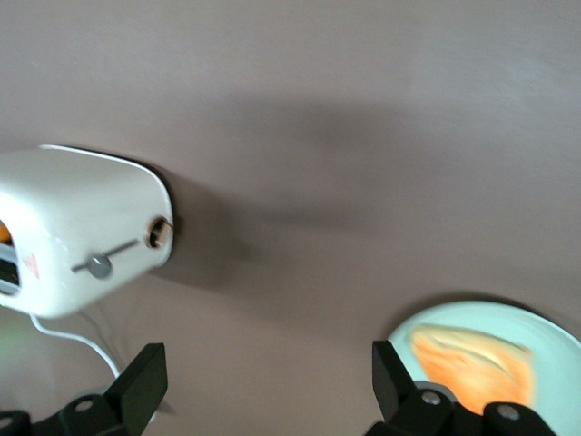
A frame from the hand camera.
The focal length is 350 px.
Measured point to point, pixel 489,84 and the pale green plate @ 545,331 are 23.1 centimeters apart.
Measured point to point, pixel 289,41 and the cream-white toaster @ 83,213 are 25.2 centimeters apart.
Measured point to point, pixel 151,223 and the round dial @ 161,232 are 1.7 centimeters apart.
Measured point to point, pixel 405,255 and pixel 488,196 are 9.5 centimeters apart.
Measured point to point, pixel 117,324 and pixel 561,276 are 57.5 centimeters apart.
